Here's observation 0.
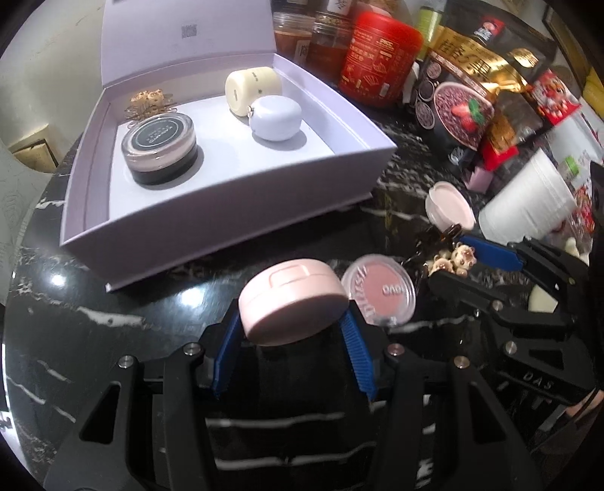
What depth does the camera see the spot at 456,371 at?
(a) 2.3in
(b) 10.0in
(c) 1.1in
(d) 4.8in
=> a
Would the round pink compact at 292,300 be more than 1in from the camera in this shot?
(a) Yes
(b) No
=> a
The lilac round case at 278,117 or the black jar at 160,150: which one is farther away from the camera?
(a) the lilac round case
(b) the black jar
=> a
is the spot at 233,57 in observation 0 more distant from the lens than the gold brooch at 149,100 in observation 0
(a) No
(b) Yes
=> b
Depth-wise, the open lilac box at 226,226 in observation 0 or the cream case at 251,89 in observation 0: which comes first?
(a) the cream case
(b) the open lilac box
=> b
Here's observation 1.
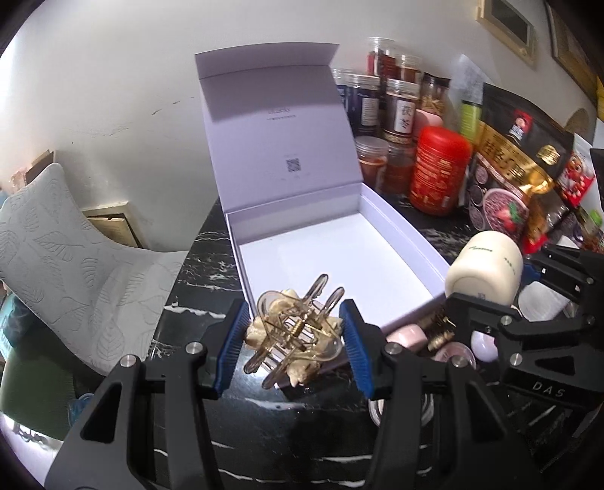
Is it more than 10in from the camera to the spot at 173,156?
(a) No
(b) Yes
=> b
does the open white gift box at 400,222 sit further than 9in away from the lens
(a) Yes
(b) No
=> a
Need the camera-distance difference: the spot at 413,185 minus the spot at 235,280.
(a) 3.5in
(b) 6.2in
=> a
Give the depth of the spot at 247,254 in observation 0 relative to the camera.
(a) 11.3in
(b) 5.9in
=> b
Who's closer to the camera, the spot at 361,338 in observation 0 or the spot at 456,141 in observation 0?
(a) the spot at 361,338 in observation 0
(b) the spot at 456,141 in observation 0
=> a
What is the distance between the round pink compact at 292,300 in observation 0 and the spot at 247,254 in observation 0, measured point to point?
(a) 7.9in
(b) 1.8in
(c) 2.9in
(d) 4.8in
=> c
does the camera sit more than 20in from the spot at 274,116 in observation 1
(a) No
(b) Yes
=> a
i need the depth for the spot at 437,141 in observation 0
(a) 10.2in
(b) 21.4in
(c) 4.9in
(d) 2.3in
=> a
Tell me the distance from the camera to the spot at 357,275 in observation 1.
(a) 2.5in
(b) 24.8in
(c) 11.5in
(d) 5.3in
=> c
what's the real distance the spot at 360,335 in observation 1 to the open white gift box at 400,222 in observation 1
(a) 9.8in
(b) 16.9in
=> a
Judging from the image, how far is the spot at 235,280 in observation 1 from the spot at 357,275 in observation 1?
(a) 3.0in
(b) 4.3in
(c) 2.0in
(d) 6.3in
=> d
